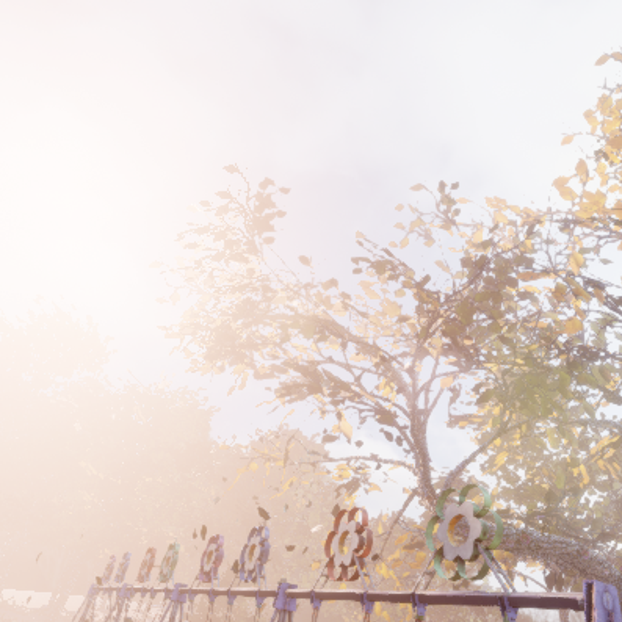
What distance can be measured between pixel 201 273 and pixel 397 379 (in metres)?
12.0

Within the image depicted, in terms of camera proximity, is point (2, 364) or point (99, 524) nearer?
point (99, 524)

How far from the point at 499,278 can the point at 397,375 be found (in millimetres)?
7655

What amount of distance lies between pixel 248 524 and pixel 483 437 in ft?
89.9

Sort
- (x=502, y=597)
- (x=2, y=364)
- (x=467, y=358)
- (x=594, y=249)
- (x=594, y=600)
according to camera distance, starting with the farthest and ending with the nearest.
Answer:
(x=2, y=364) > (x=594, y=249) > (x=467, y=358) > (x=502, y=597) > (x=594, y=600)

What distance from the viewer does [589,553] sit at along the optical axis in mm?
18058

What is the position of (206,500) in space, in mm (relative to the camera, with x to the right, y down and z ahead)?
(-15292, 28652, 74875)

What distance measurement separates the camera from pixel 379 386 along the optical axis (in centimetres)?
3386

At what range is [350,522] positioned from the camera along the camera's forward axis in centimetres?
789

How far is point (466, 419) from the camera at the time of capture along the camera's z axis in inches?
1959

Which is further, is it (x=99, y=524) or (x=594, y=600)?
(x=99, y=524)

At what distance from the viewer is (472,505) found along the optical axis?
5.86 m

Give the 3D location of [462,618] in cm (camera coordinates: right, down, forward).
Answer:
(1520, 3045, 4647)

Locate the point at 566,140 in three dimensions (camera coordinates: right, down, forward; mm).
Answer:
(16439, -10787, 31486)

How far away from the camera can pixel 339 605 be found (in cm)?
5732

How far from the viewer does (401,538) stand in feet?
90.7

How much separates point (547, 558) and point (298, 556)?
42.7m

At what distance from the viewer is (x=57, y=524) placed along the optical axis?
203 feet

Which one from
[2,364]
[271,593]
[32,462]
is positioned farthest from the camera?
[2,364]

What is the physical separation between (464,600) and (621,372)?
72.0 ft

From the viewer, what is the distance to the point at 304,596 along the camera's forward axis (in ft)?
26.6

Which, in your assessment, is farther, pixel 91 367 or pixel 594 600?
pixel 91 367

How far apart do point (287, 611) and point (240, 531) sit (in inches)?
2131
